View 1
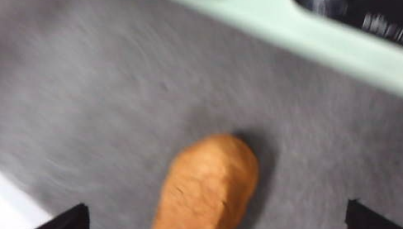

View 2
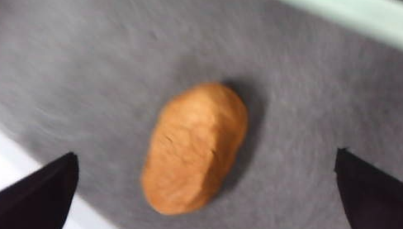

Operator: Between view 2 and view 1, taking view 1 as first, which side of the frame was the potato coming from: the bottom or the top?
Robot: the bottom
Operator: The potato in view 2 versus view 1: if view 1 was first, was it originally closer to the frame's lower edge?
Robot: yes
